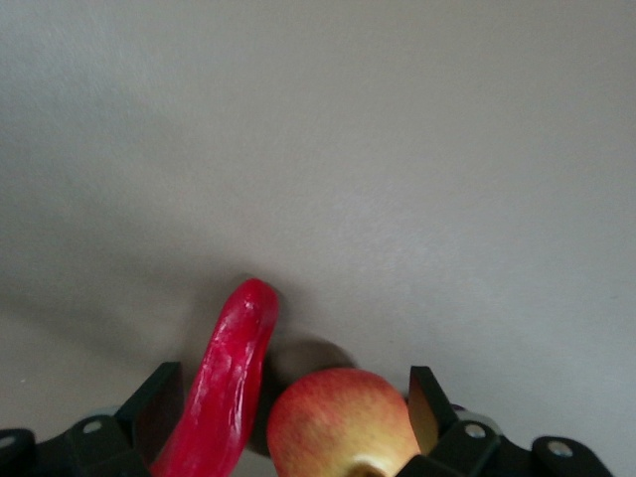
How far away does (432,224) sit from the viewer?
225 millimetres

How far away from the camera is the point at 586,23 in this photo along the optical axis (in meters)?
0.23

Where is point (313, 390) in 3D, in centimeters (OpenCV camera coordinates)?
(-0.4, 7.0, 18.3)

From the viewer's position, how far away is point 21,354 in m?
0.18

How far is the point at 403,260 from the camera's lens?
22.4cm

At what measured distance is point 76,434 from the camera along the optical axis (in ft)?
0.33

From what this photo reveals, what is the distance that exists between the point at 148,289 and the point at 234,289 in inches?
1.67

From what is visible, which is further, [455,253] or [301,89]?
[455,253]

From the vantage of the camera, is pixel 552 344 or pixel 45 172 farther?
pixel 552 344

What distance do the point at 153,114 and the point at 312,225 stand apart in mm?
95

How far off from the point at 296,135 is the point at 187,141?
0.06 metres

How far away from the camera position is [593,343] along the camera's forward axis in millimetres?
265

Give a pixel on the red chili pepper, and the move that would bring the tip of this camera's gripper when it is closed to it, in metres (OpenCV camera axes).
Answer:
(223, 383), offset (-0.035, 0.003, 0.013)

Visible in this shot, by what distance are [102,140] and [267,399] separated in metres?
0.16

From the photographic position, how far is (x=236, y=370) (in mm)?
180

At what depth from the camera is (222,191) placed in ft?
0.64

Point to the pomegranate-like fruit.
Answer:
(338, 421)

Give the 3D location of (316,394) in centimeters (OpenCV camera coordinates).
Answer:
(-0.2, 7.1, 18.1)

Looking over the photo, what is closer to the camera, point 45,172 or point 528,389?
point 45,172
